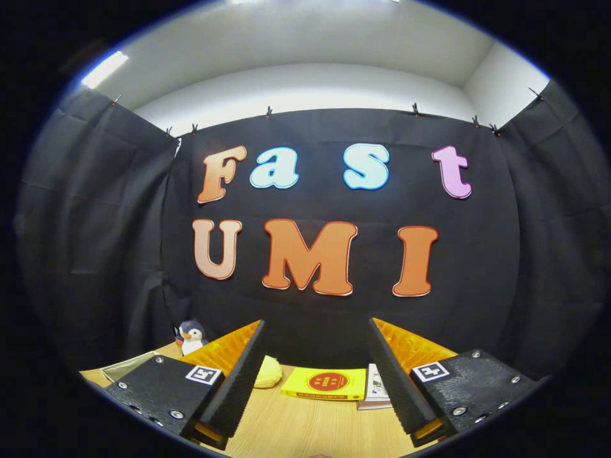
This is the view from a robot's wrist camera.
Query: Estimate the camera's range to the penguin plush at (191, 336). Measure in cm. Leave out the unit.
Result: 58.5
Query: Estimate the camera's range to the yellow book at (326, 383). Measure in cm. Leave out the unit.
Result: 48.6
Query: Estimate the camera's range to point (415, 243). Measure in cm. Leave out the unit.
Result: 69.7
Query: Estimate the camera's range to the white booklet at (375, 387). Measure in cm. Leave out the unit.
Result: 42.9
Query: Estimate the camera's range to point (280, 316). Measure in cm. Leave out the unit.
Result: 79.2
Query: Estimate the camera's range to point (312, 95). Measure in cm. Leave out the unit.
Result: 111.8
